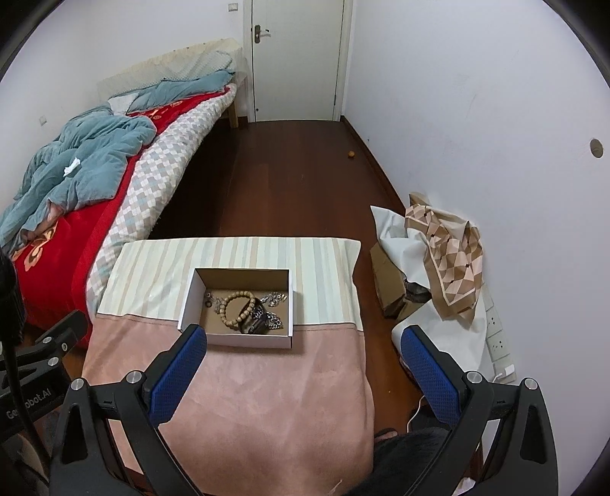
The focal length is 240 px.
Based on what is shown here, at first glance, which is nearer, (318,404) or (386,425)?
(318,404)

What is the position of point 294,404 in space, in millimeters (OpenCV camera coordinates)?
(-14, 232, 325)

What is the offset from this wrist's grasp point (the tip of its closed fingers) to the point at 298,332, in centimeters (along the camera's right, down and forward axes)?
(-0.9, 9.3, 27.1)

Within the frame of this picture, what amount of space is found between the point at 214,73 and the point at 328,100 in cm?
112.3

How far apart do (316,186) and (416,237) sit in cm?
75.9

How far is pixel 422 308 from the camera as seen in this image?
71.0cm

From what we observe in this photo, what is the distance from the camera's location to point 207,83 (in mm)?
1304

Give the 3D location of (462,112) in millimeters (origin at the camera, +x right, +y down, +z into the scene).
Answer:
(585, -538, 587)

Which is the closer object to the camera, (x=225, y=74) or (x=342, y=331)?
(x=342, y=331)

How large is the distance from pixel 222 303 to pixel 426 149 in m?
1.035

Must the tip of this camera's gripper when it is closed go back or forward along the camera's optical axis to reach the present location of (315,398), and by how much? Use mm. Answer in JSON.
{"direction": "forward", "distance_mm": 202}

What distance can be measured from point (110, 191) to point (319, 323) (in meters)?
0.728

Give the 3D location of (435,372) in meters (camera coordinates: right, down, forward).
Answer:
(0.052, 0.045, 0.074)

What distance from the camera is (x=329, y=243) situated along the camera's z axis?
52.9cm

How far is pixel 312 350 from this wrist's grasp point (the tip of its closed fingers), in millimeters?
280

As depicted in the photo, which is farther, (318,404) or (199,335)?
(318,404)

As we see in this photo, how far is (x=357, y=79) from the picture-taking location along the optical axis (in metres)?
1.488

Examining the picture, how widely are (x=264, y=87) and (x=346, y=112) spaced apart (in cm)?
82.5

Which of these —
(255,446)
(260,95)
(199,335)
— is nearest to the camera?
(199,335)

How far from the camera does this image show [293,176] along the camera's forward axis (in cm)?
144.4

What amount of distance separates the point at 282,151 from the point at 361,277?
1179 millimetres

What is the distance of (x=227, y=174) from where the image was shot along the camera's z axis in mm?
1435

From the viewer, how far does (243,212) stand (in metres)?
1.217

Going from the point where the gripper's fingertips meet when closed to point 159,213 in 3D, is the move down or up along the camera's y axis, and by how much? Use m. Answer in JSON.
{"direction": "up", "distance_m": 0.181}

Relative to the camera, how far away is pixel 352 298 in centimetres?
45.7

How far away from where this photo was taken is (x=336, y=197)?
1330 millimetres

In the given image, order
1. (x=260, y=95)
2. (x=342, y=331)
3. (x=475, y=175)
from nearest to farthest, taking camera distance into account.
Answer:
(x=342, y=331), (x=475, y=175), (x=260, y=95)
